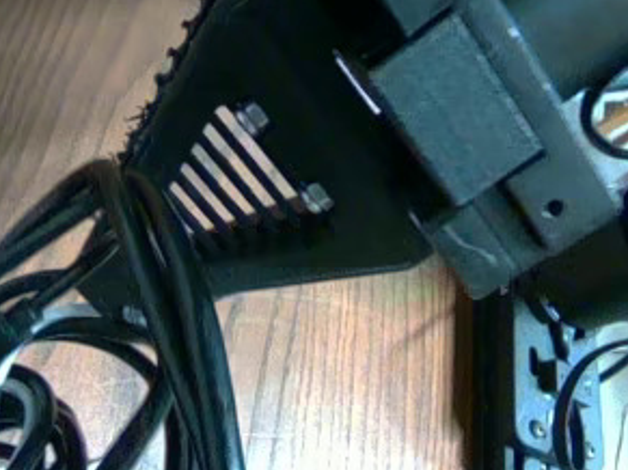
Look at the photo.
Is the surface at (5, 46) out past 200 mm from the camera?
Yes.
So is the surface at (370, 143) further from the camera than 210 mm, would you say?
No.
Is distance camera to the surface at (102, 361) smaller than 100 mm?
No.
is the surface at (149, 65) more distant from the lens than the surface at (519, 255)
Yes.
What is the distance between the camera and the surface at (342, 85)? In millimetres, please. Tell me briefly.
Roughly 120 mm from the viewpoint.
